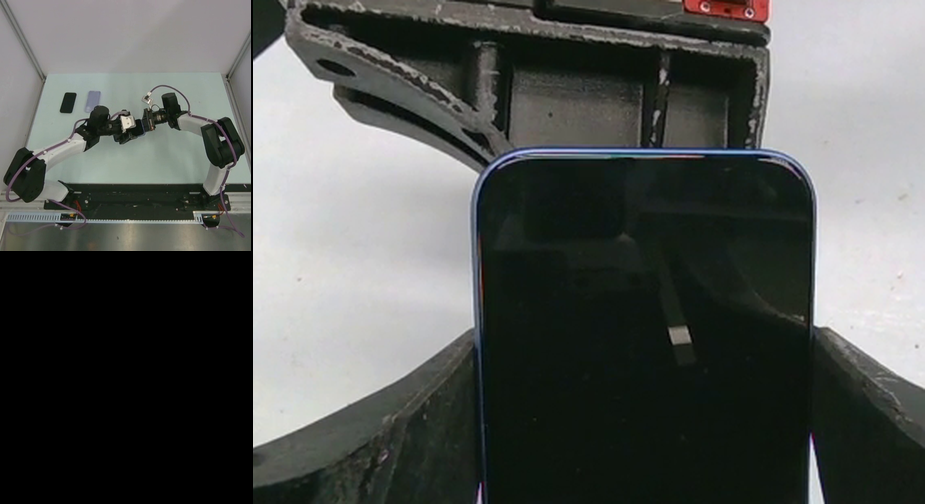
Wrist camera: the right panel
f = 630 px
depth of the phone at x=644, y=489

About 13.3 centimeters

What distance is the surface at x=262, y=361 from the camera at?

About 38.1 centimeters

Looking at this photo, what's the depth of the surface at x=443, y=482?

About 10.8 centimeters

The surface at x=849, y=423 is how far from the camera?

About 11.0 centimeters

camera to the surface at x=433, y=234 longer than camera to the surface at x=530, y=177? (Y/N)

Y

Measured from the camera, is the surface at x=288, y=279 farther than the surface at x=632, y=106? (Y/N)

Y

